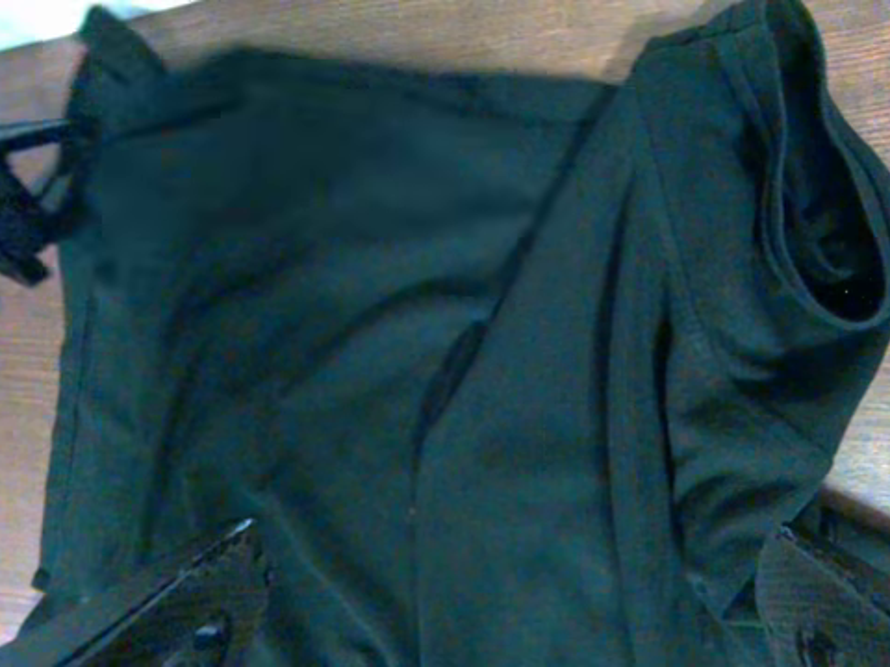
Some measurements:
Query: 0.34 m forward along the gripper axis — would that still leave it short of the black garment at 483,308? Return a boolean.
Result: False
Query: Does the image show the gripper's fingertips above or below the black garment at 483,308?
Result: Below.
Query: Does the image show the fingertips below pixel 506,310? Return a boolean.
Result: True.
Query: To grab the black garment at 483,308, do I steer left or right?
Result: Left.
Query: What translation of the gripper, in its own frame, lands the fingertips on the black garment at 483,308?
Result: 0.016 m to the left; 0.045 m down; 0.212 m forward.
